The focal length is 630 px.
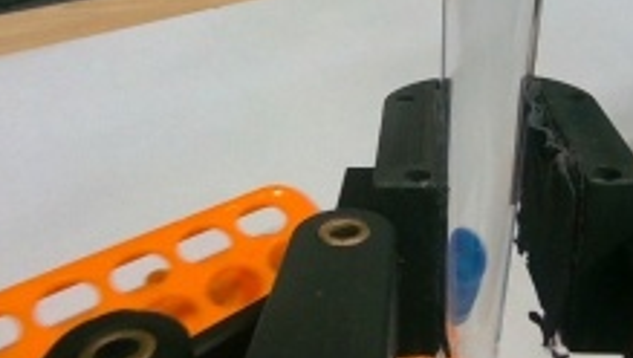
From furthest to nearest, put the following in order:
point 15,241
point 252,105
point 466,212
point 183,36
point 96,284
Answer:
point 183,36 → point 252,105 → point 15,241 → point 96,284 → point 466,212

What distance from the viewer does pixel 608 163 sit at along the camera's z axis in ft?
0.242

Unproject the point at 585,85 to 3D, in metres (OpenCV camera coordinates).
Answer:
(0.186, -0.065, 0.410)

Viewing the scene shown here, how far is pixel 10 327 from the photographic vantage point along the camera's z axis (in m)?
0.248

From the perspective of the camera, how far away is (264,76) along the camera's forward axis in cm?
40.8

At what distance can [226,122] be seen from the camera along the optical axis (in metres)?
0.370

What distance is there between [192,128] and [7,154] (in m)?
0.089

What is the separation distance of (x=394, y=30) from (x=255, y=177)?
19.0 cm

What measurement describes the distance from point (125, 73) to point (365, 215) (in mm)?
357

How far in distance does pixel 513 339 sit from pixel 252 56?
0.255 metres

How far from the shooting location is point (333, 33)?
45.3cm

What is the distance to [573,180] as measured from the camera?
7.5 cm

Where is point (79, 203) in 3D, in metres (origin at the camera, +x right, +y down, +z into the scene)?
(-0.109, 0.010, 0.320)

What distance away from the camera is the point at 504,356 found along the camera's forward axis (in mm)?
253

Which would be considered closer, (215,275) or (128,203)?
(215,275)

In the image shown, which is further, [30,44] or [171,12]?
[171,12]

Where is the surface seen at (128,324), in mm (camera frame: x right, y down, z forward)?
(-18, 14, 68)

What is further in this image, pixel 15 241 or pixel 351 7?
pixel 351 7

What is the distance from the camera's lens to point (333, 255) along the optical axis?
0.231 ft

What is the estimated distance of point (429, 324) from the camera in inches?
3.52

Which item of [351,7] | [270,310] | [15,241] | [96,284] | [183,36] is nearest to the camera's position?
[270,310]

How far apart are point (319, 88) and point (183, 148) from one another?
3.72 inches

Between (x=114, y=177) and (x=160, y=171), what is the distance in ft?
0.070
